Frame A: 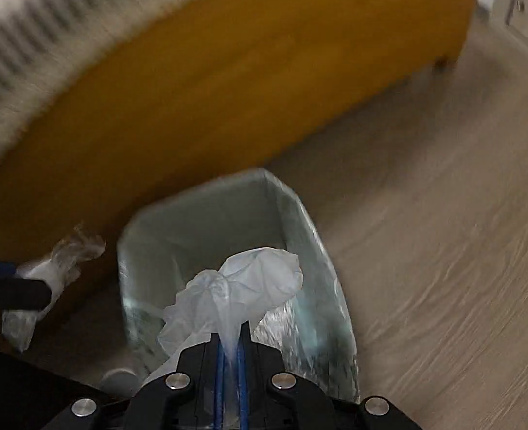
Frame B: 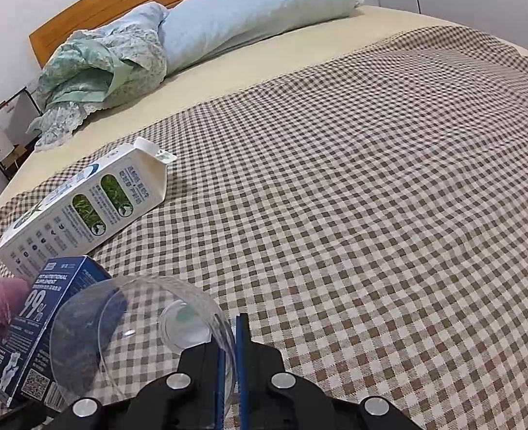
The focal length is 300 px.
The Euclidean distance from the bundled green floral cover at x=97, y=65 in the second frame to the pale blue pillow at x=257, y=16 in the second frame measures 0.583 meters.
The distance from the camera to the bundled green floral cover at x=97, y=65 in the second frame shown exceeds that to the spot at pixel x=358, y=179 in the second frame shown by 0.428 meters.
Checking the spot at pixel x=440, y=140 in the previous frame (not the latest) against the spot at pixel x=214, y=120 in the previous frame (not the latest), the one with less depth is the spot at pixel x=214, y=120 in the previous frame (not the latest).
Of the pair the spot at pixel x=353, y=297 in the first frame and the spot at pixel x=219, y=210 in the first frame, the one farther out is the spot at pixel x=353, y=297 in the first frame.
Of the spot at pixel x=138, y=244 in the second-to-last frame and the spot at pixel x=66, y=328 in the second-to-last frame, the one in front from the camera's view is the spot at pixel x=138, y=244 in the second-to-last frame.
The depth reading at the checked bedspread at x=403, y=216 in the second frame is 0.238 meters.
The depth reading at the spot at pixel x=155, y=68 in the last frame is 0.832 meters.
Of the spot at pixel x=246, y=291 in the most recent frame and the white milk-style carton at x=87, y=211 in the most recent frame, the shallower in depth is the spot at pixel x=246, y=291 in the most recent frame.
